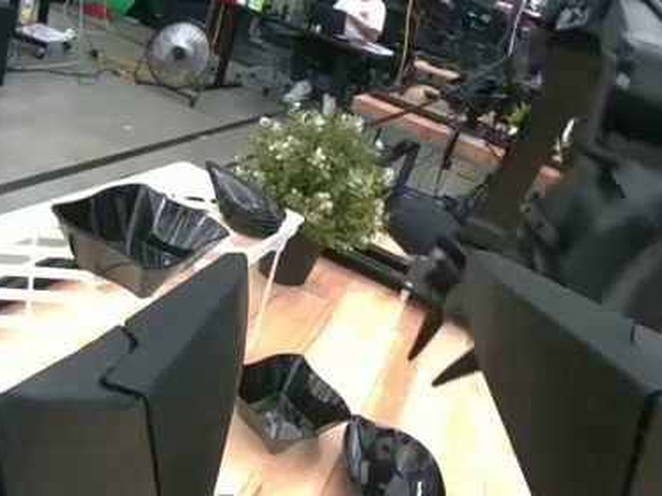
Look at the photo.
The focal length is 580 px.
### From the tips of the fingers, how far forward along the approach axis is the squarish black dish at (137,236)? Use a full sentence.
The fingertips would come level with the squarish black dish at (137,236) after a forward move of 253 millimeters.

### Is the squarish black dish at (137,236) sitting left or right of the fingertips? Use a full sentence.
Relative to my fingers, the squarish black dish at (137,236) is on my left.

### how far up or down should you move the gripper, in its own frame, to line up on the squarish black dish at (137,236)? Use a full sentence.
The up/down move of the end effector in its own frame that lines it up with the squarish black dish at (137,236) is 110 millimeters down.

